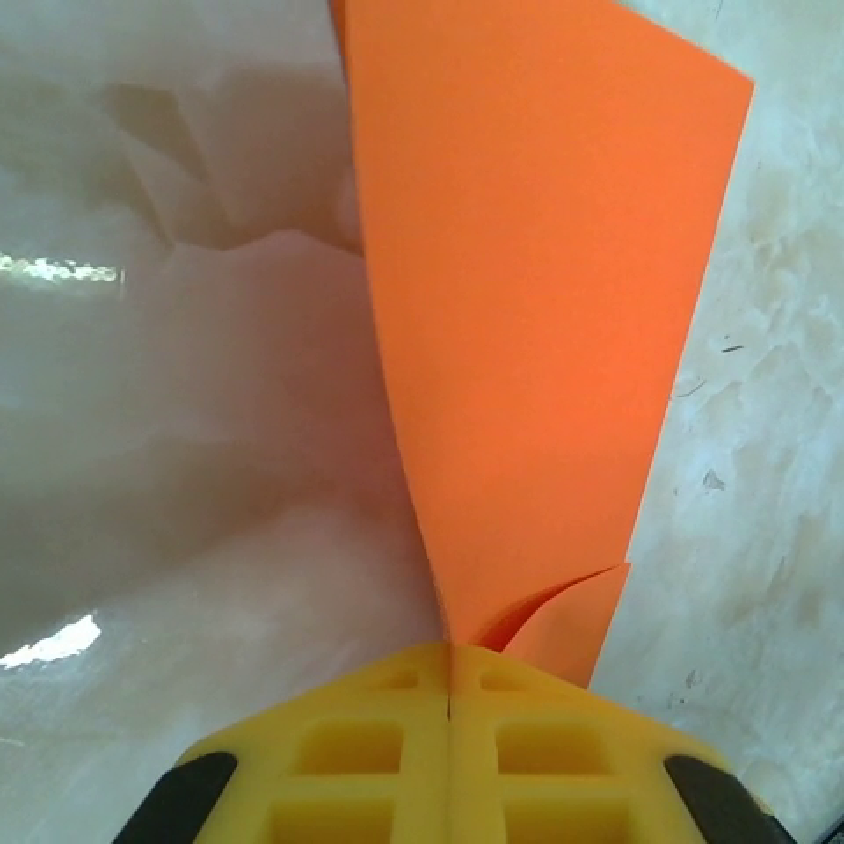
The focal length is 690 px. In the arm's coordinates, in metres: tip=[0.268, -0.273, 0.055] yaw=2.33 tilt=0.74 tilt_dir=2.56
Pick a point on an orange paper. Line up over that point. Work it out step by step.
Orange paper: at (528, 317)
Where the gripper would land: (300, 570)
Error right in the image ≈ 0.054 m
Error up in the image ≈ 0.040 m
Image right, in the arm's axes = (cos(yaw), sin(yaw)) = (cos(2.33), sin(2.33)) = (-0.688, 0.725)
Image up, in the arm's axes = (-sin(yaw), cos(yaw)) = (-0.725, -0.688)
Move = error right * image right + error up * image up = 0.054 * (-0.688, 0.725) + 0.040 * (-0.725, -0.688) = (-0.066, 0.012) m
Goal = tip + move = (0.268, -0.273) + (-0.066, 0.012) = (0.202, -0.261) m
Distance to move = sqrt((-0.066)^2 + 0.012^2) = 0.067 m
Already lined up (within 0.02 m)? 0.067 >= 0.02, so no
